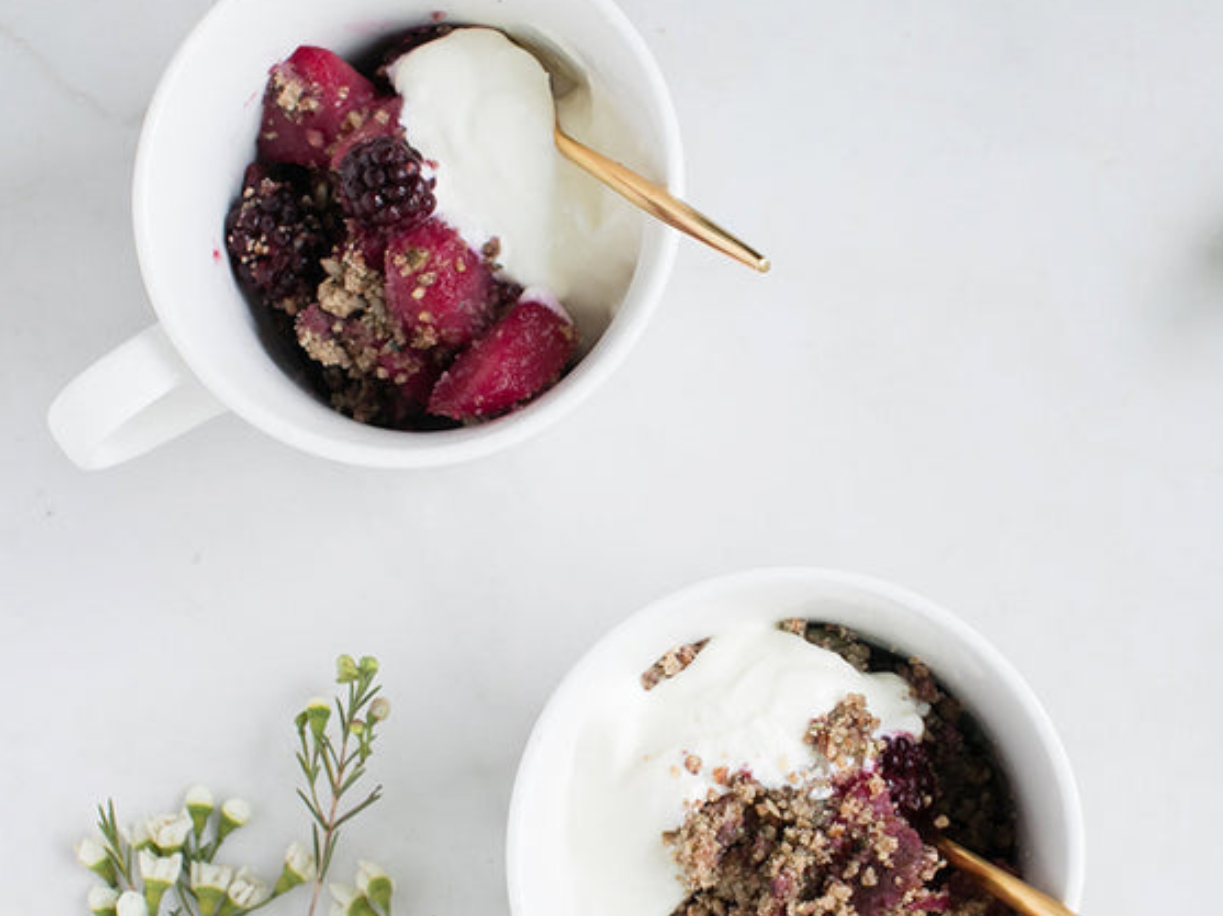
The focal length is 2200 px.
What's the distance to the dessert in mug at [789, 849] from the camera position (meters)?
Close to 0.395 m.
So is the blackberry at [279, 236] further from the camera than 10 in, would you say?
yes
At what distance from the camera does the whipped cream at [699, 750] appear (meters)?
Its depth is about 0.407 m.
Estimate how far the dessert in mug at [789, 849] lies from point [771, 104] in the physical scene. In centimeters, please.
17.3 cm
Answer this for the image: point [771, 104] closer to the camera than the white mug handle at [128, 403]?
no
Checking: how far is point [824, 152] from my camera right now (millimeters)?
Looks like 481 mm.
